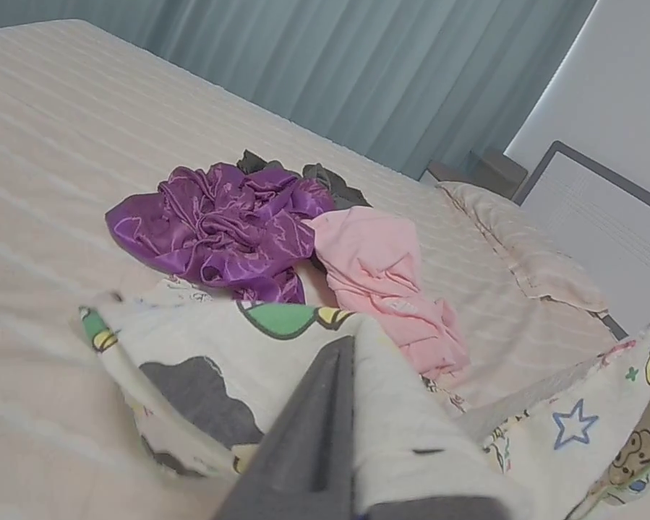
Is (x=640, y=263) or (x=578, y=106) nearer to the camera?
(x=640, y=263)

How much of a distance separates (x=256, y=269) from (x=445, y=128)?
151.2 cm

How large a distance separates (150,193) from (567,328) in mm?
1000

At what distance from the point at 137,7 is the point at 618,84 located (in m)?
2.068

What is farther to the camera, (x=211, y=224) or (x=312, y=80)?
(x=312, y=80)

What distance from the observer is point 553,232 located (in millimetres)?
1387

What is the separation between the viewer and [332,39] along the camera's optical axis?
4.425 feet

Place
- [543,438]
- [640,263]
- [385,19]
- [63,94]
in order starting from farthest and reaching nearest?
[385,19], [640,263], [63,94], [543,438]

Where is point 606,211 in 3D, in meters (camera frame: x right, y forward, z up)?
(1.042, 1.177, 0.120)

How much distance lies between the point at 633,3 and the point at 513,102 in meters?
0.782

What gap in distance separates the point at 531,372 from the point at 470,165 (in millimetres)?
1418

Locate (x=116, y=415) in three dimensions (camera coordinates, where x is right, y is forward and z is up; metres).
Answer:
(-0.170, 0.294, -0.136)

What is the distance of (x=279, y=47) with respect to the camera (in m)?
1.348

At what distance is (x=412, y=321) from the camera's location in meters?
0.518

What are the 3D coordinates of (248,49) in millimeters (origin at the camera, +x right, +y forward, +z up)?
(-329, 1339, 832)

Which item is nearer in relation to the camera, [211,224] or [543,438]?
[543,438]

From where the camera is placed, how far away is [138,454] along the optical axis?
28.1 centimetres

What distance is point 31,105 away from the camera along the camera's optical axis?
51.9cm

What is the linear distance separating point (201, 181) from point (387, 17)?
1.230m

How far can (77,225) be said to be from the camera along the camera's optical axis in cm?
41.5

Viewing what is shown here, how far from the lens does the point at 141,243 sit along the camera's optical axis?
0.441 metres

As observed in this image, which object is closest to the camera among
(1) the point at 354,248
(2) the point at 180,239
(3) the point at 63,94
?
(2) the point at 180,239

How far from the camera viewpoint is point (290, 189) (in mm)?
581
